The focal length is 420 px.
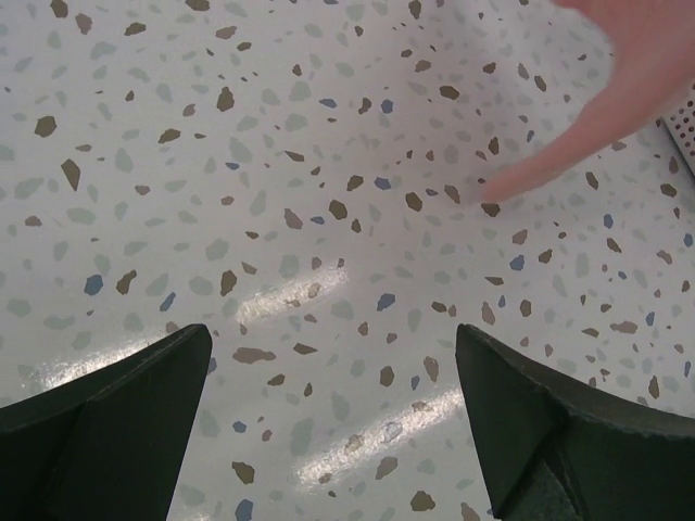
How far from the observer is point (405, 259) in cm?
36.8

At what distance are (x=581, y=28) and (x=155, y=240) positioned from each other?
51.9 centimetres

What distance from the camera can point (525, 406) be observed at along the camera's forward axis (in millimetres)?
90

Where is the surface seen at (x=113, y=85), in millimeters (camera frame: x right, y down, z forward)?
(-201, -149, 349)

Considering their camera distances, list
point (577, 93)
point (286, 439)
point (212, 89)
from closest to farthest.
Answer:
point (286, 439)
point (212, 89)
point (577, 93)

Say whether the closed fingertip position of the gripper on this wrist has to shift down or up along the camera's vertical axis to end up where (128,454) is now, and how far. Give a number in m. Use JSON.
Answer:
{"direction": "down", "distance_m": 0.018}

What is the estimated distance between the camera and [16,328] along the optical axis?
290mm

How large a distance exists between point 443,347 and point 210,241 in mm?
210

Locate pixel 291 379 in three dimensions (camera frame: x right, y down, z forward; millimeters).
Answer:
(-48, 88, 323)

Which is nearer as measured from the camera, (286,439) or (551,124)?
(286,439)

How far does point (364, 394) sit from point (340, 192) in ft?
0.559

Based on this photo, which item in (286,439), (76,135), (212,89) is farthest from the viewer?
(212,89)

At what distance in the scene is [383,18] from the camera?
1.407 feet

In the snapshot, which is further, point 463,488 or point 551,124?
point 551,124

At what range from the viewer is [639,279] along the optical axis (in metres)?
0.419

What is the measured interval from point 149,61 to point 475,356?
0.376m

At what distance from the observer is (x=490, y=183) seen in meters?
0.403

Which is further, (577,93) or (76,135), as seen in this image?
(577,93)

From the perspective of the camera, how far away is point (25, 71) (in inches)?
13.21

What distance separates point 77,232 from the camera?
31.4 centimetres

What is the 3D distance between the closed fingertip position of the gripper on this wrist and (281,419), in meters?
0.195

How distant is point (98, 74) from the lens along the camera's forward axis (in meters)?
0.348

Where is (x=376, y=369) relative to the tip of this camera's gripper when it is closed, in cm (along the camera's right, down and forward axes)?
(2.6, 6.0, 19.1)

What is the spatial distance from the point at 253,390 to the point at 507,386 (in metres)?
0.251

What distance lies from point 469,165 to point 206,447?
0.331 meters

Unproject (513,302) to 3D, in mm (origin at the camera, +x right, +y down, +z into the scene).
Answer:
(143, 35, 382)

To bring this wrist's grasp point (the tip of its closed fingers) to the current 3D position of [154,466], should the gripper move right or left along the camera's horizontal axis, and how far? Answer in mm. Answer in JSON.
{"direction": "left", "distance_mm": 42}
